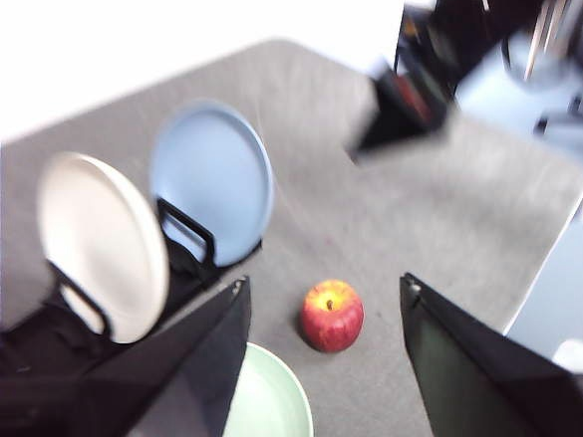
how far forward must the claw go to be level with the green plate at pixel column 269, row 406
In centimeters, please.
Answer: 25.0cm
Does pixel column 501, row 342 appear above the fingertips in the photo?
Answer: no
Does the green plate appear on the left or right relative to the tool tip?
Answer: left
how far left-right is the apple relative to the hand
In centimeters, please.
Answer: 0.8cm right
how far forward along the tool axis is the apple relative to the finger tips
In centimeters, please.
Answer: 32.4cm
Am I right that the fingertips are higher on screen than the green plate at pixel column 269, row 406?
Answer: yes
